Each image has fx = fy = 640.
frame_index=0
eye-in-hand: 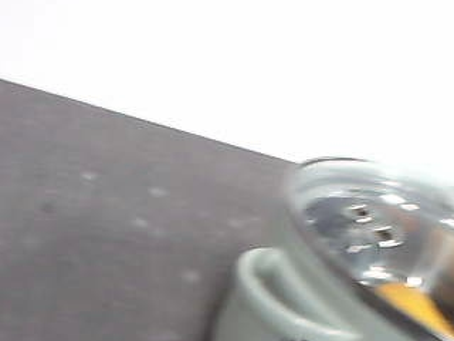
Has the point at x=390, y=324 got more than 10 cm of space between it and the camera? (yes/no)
yes

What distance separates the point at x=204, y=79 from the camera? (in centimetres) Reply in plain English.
The estimated depth of the point at x=204, y=79 from the camera is 80.5 cm.

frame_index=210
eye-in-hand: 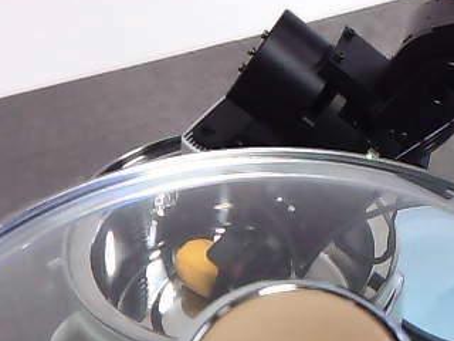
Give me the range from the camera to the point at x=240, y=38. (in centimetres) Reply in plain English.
Measured from the camera, the point at x=240, y=38 is 99.2 cm away.

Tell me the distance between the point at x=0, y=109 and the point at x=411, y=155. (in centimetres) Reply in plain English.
A straight line from the point at x=0, y=109 to the point at x=411, y=155 would be 60.3 cm long.

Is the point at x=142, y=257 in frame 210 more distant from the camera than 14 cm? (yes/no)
yes

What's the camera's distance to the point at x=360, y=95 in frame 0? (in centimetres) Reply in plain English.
Seen from the camera, the point at x=360, y=95 in frame 0 lies at a depth of 84.2 cm.

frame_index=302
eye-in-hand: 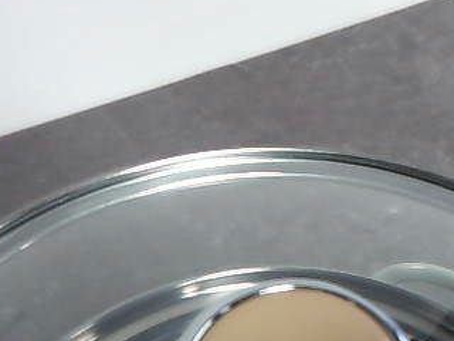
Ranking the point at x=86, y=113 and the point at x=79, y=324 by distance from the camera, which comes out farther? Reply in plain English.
From the camera's viewpoint, the farther of the point at x=86, y=113 and the point at x=79, y=324 is the point at x=86, y=113.

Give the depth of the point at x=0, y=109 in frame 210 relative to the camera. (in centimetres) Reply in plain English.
The range from the camera to the point at x=0, y=109 in frame 210 is 85.2 cm.

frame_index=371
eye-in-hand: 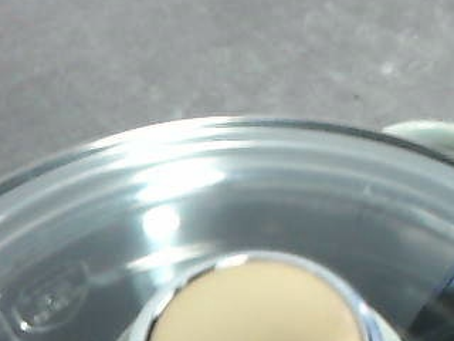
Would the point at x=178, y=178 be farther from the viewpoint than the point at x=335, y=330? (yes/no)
yes

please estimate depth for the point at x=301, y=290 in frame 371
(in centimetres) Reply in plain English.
In camera coordinates, the point at x=301, y=290 in frame 371 has a depth of 11.9 cm.

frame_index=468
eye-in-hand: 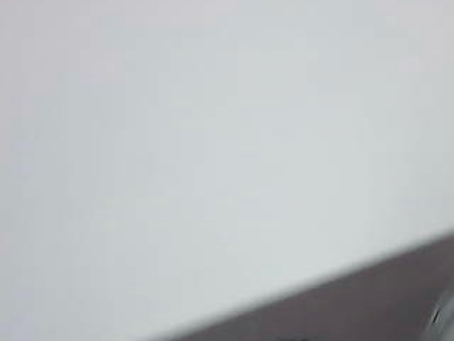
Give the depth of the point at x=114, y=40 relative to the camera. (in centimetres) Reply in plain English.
Along the camera's viewing axis, the point at x=114, y=40 is 74.7 cm out.

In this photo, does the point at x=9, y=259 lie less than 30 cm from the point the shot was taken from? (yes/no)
no

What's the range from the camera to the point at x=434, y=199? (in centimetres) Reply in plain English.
The camera's distance to the point at x=434, y=199 comes out to 84.8 cm.

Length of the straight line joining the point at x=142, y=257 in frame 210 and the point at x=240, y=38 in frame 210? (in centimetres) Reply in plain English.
The direct distance between the point at x=142, y=257 in frame 210 and the point at x=240, y=38 in frame 210 works out to 82.0 cm.

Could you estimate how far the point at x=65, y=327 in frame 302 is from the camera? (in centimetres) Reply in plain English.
The range from the camera to the point at x=65, y=327 in frame 302 is 17.7 cm.

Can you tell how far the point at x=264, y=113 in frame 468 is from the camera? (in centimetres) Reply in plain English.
In camera coordinates, the point at x=264, y=113 in frame 468 has a depth of 79.1 cm.

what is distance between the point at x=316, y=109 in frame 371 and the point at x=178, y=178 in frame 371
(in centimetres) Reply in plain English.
A string stretched from the point at x=316, y=109 in frame 371 to the point at x=178, y=178 in frame 371 would measure 23.4 cm.

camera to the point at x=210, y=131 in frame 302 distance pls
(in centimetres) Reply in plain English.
Seen from the camera, the point at x=210, y=131 in frame 302 lies at a depth of 62.8 cm.

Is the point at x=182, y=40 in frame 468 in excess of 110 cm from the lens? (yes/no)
no

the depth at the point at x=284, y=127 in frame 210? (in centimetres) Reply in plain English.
The distance between the lens and the point at x=284, y=127 in frame 210 is 40.9 cm.

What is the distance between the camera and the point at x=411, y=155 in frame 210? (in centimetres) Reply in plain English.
The point at x=411, y=155 in frame 210 is at a depth of 40.2 cm.

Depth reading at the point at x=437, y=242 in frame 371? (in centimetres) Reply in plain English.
The range from the camera to the point at x=437, y=242 in frame 371 is 20.6 cm.

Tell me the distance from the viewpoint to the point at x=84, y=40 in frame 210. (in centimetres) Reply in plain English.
The camera sees the point at x=84, y=40 in frame 210 at a depth of 88.5 cm.

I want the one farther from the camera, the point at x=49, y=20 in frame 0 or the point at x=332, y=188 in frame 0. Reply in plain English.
Out of the point at x=49, y=20 in frame 0 and the point at x=332, y=188 in frame 0, the one further from the camera is the point at x=49, y=20 in frame 0.

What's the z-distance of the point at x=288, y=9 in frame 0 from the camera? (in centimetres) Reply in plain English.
The distance between the lens and the point at x=288, y=9 in frame 0 is 78.2 cm.

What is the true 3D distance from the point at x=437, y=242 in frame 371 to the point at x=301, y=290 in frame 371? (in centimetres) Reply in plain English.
Going straight from the point at x=437, y=242 in frame 371 to the point at x=301, y=290 in frame 371 covers 10.4 cm.

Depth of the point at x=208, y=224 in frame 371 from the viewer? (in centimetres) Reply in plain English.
The point at x=208, y=224 in frame 371 sits 22.0 cm from the camera.

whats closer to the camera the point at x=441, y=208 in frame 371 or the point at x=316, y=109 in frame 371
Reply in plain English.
Comparing the point at x=441, y=208 in frame 371 with the point at x=316, y=109 in frame 371, the nearer to the camera is the point at x=441, y=208 in frame 371.

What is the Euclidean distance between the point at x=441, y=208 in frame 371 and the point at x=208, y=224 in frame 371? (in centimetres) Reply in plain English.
The point at x=208, y=224 in frame 371 lies at a distance from the point at x=441, y=208 in frame 371 of about 7.8 cm.

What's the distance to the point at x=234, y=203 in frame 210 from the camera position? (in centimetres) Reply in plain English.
The image puts the point at x=234, y=203 in frame 210 at a depth of 20.8 cm.

